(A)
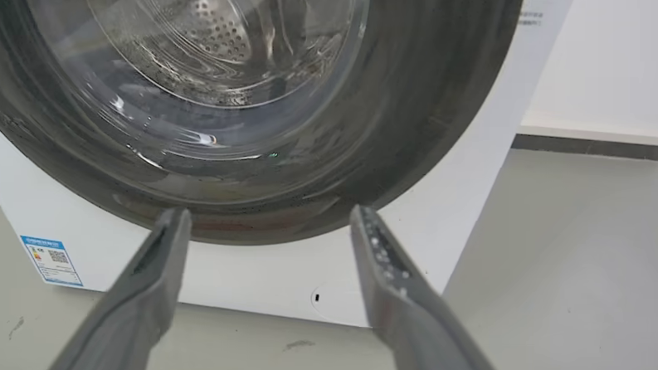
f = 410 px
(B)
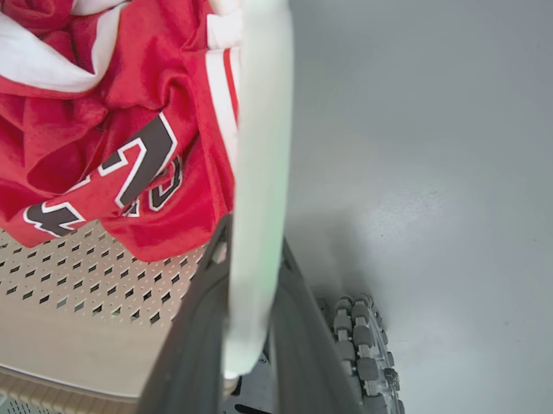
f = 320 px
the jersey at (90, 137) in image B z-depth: 19 cm
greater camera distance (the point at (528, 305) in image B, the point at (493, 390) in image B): the point at (493, 390) in image B
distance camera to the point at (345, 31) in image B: 33 cm
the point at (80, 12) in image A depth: 36 cm
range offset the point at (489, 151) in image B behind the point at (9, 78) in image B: 21 cm
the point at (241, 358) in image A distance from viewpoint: 59 cm
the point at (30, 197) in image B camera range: 18 cm
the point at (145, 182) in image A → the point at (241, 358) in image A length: 32 cm
